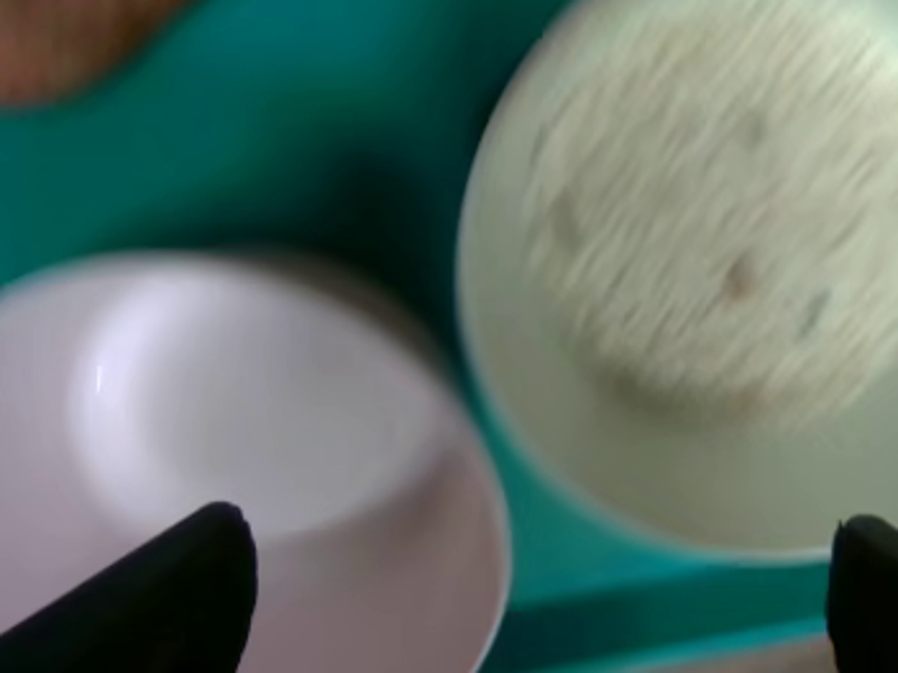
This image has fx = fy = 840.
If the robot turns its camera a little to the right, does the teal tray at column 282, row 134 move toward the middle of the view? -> No.
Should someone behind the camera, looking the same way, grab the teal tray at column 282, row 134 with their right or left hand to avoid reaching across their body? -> Left.
